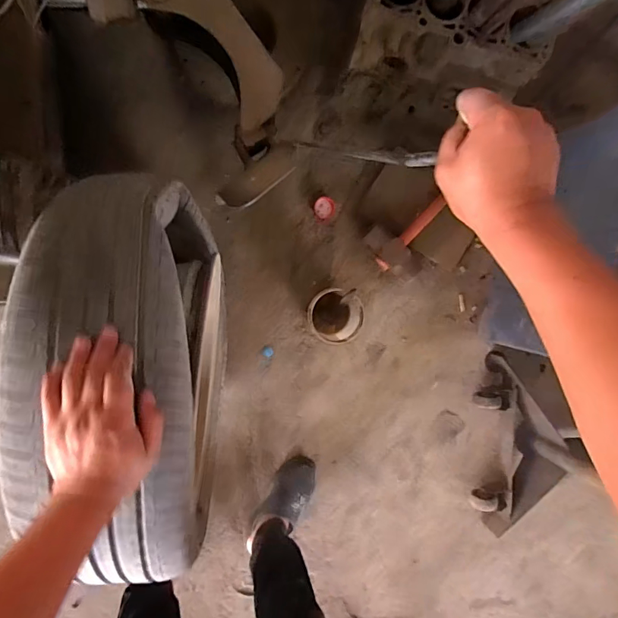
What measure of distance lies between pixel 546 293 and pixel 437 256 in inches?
31.21

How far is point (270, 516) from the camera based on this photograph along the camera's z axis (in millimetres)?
1043

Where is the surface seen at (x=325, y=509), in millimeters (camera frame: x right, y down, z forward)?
(44, 523, 1093)

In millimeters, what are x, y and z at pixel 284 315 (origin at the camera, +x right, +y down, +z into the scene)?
(-62, 17, 1049)

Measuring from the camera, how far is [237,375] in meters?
1.017

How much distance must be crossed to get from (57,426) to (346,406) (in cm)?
77.8

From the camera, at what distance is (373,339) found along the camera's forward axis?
1.090 m

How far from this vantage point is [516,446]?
1120 millimetres

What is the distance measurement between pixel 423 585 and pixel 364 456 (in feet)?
1.398

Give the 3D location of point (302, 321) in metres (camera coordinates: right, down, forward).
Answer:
(-0.017, 0.031, 1.062)

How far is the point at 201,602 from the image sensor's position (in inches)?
41.95

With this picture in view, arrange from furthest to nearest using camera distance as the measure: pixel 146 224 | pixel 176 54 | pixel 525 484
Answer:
pixel 525 484, pixel 176 54, pixel 146 224

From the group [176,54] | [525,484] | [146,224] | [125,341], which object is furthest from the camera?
[525,484]

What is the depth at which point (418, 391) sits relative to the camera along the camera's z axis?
1092 mm

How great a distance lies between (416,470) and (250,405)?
1.605 ft

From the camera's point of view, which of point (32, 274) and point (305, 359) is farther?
point (305, 359)

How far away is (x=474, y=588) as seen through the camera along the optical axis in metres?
1.184

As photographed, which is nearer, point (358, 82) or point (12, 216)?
point (12, 216)

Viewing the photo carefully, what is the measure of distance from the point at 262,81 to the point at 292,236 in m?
0.403

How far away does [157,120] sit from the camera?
1042 millimetres

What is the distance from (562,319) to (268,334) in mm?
784

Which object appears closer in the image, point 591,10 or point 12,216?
point 12,216

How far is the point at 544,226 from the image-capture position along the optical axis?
12.67 inches
